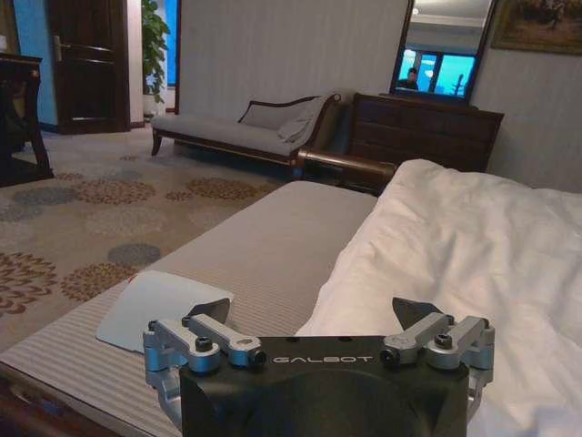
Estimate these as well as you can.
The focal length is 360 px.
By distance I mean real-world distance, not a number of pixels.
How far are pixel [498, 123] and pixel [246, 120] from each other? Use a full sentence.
Taking depth into account, pixel [498, 123] and pixel [246, 120] are 226.3 centimetres apart.

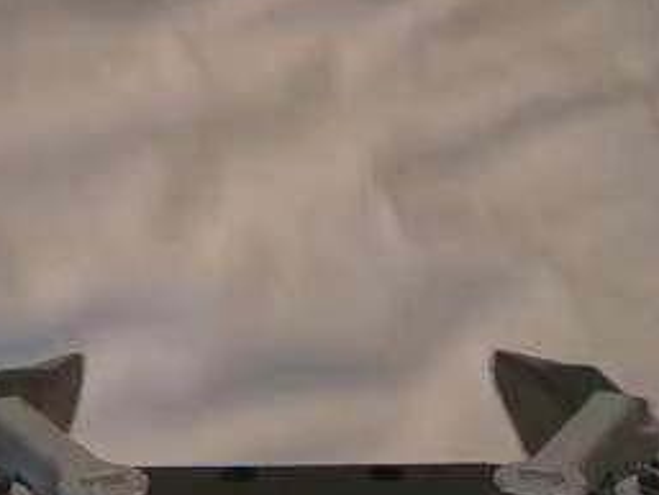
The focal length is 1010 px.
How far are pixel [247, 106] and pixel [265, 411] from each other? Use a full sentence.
Taking depth into account, pixel [247, 106] and pixel [265, 411] are 19.2 centimetres apart.

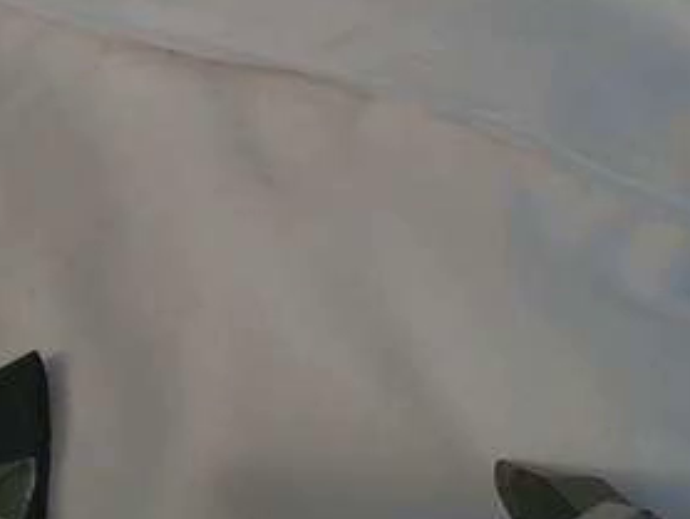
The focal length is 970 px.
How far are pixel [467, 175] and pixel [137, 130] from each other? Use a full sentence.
Taking depth into account, pixel [467, 175] and pixel [137, 130] are 12.5 centimetres apart.

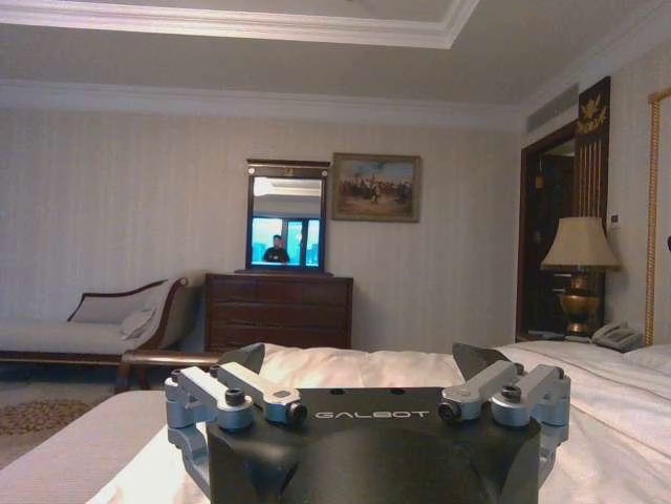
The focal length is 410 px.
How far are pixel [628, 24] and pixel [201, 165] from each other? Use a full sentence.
Taking depth into account, pixel [628, 24] and pixel [201, 165] are 315.7 centimetres apart.

